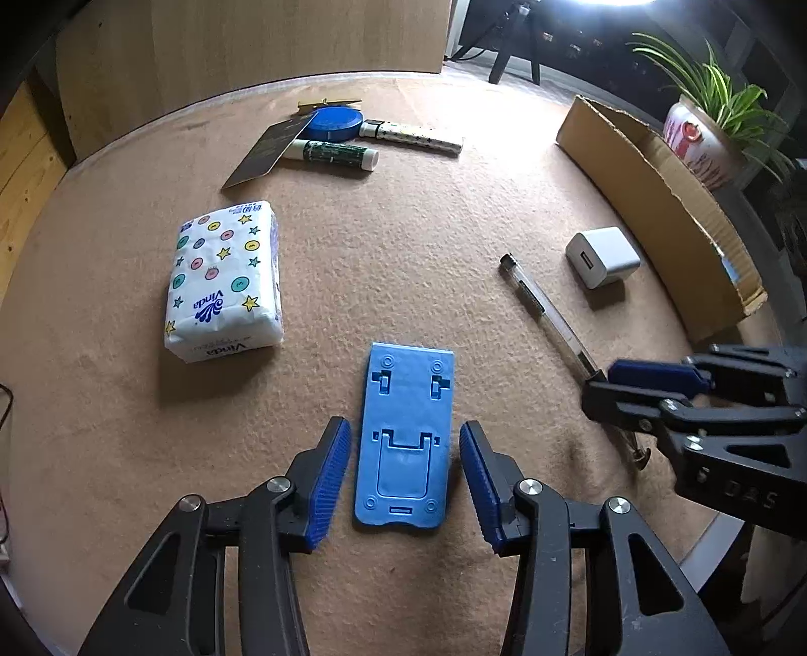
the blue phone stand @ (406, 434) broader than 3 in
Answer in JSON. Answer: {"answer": false}
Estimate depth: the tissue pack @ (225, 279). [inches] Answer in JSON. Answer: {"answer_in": 4.5}
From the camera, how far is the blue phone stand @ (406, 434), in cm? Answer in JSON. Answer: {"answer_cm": 12.3}
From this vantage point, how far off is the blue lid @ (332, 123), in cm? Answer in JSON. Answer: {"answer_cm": 19.6}
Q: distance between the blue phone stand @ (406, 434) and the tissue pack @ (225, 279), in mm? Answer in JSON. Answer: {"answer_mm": 101}
